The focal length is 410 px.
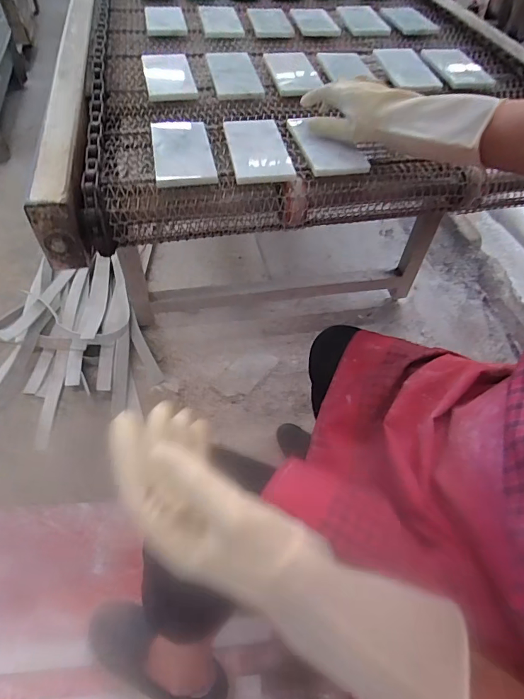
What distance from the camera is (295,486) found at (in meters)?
0.39

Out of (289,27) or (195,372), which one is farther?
(195,372)

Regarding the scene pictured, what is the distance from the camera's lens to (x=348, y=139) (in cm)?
56.0

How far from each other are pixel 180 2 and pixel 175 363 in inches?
33.34

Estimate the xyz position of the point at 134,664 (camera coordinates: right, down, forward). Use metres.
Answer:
(-0.189, 0.469, 0.603)

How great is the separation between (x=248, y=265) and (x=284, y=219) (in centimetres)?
87.7

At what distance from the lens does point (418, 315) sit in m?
1.38

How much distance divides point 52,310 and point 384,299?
1.06 m

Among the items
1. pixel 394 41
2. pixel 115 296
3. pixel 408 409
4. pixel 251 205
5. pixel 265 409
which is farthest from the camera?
pixel 115 296

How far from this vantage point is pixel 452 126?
46.1 cm

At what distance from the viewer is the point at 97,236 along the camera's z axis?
0.50 meters

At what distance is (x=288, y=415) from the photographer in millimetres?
1119

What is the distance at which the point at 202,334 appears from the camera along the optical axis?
1.25 m

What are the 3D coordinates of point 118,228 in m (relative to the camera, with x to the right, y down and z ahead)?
(-0.181, -0.152, 0.518)

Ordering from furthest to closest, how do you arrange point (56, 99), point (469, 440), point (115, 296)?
point (115, 296), point (56, 99), point (469, 440)

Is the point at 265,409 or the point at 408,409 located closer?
the point at 408,409

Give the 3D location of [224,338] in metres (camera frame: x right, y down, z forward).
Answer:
(-0.116, -0.034, 1.266)

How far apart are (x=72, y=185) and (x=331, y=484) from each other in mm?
444

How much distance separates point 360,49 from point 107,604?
3.608 feet

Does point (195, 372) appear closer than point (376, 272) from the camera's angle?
Yes

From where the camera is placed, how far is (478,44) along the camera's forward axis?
822mm

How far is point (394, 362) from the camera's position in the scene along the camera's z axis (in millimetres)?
580

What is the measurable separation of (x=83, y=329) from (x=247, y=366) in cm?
46.8
